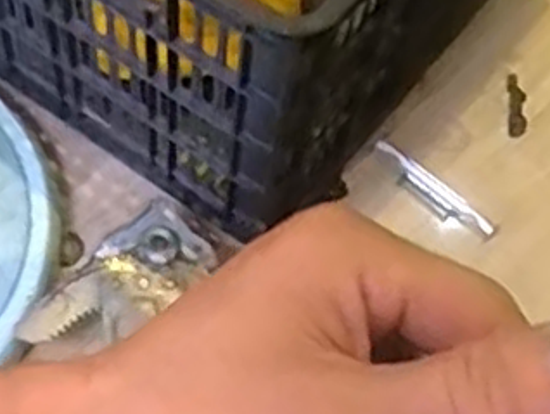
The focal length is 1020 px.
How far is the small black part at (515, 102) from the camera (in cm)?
94.1
